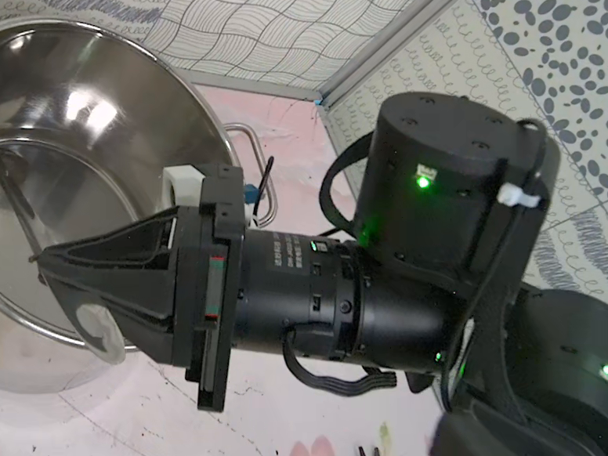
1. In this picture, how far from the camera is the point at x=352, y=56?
The depth is 901 mm.
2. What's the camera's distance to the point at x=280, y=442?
Roughly 589 mm from the viewpoint.
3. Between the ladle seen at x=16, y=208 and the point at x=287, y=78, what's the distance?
534 mm
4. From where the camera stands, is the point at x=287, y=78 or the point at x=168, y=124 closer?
Going with the point at x=168, y=124.
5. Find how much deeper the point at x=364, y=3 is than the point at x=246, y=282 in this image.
Around 543 mm deeper.
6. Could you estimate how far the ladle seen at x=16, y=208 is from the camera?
476 mm from the camera.
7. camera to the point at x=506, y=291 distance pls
I'd estimate 237 mm.
